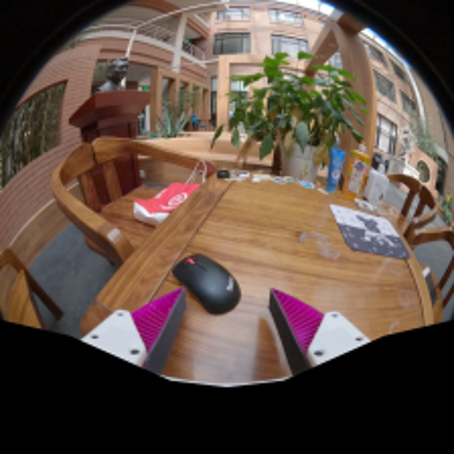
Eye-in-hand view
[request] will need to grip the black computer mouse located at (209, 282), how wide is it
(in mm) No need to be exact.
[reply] about 49 millimeters
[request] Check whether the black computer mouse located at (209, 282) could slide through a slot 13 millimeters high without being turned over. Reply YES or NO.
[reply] NO
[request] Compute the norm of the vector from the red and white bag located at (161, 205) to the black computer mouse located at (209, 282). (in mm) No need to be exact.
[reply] about 561 millimeters
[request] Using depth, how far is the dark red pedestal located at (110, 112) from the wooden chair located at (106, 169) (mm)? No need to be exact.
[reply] about 673 millimeters
